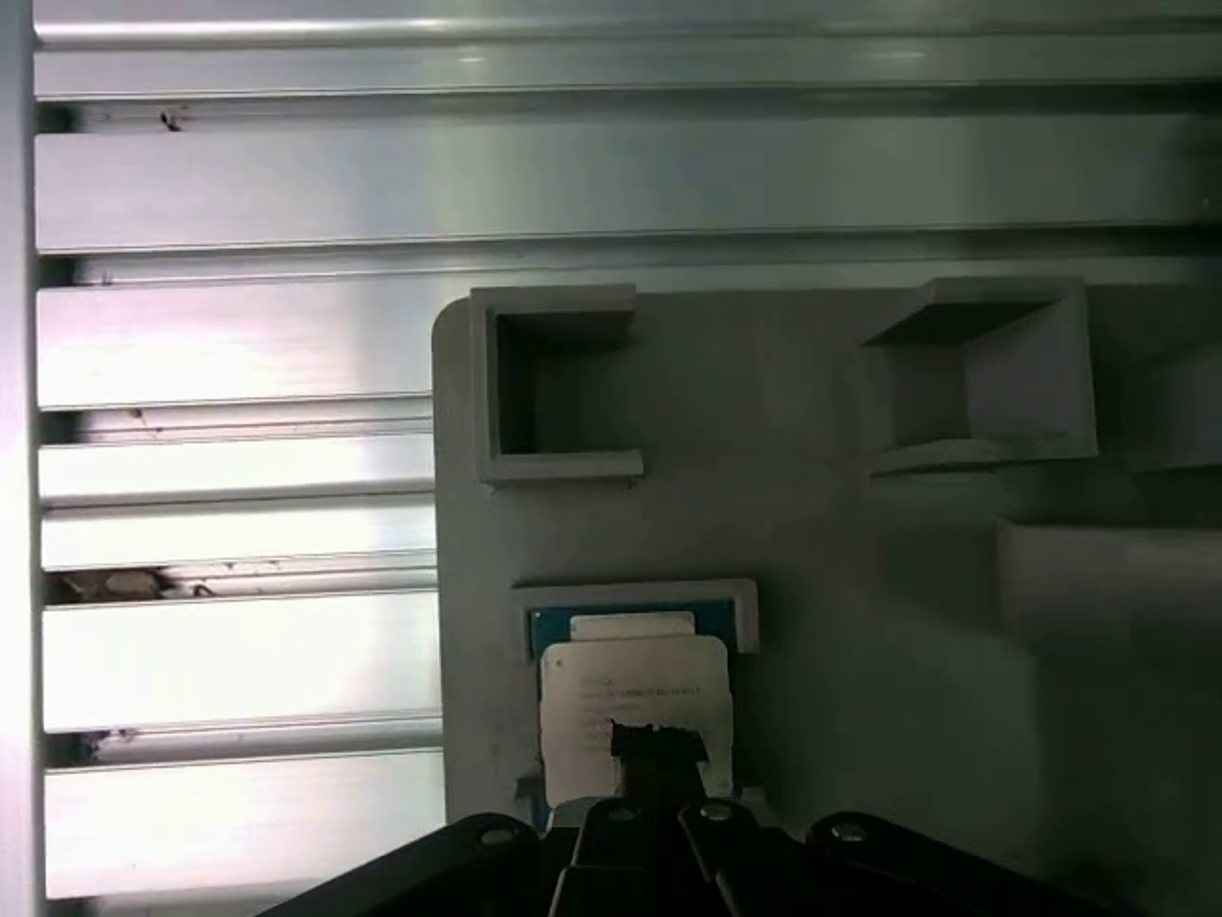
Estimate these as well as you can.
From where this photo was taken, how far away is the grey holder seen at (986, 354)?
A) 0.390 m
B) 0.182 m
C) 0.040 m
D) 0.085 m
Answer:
B
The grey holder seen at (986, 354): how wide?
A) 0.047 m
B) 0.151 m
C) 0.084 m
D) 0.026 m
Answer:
A
